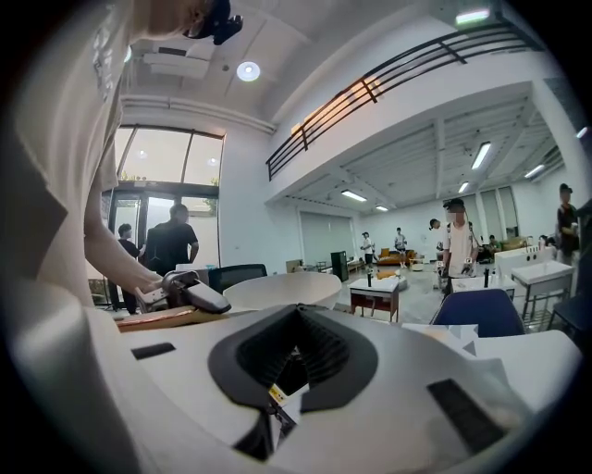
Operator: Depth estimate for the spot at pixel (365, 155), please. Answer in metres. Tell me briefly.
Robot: Around 2.34 m.
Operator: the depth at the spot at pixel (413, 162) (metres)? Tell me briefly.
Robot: Its depth is about 2.34 m.
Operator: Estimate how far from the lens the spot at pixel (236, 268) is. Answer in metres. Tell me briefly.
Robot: 1.12 m from the camera.
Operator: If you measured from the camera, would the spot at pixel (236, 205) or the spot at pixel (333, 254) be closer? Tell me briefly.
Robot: The spot at pixel (236, 205).
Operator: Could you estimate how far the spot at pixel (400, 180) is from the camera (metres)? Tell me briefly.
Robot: Looks like 3.23 m.
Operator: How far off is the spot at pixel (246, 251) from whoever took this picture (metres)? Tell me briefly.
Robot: Estimated at 3.37 m.
